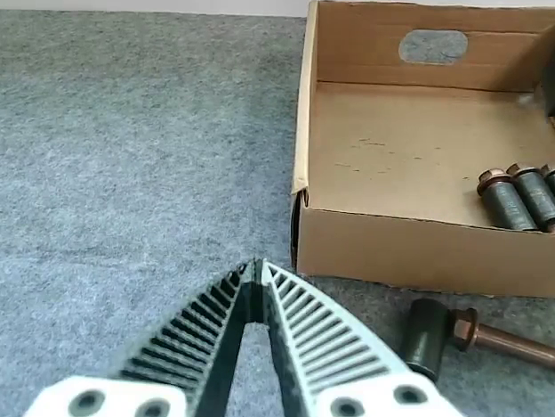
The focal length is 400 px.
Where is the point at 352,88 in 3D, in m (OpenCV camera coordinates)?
(0.055, -0.088, 0.297)

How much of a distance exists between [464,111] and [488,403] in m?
0.193

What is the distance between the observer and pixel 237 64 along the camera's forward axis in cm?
31.8

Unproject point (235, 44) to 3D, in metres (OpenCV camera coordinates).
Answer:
(-0.035, -0.136, 0.335)

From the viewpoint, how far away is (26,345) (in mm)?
180

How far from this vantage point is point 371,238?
0.167 meters

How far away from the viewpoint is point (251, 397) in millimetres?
169

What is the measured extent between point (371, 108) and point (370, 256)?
0.140m

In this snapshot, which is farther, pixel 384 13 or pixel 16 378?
pixel 384 13

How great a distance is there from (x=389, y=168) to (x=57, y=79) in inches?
9.63

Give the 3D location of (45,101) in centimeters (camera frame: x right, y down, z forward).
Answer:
(-16.1, -7.4, 27.8)

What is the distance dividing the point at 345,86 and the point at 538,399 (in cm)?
22.0

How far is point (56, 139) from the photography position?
10.00 inches

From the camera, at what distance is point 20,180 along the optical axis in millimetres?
232

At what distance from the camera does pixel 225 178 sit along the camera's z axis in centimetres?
24.4

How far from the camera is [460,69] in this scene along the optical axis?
29.3 cm

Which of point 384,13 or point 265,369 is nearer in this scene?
point 265,369

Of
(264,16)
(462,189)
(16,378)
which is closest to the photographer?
(16,378)

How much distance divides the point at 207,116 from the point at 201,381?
223 millimetres

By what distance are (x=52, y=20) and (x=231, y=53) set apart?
159mm

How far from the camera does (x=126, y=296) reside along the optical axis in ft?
0.631

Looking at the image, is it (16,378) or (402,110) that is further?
(402,110)

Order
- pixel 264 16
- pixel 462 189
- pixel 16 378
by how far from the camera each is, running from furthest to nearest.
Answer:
pixel 264 16 > pixel 462 189 > pixel 16 378
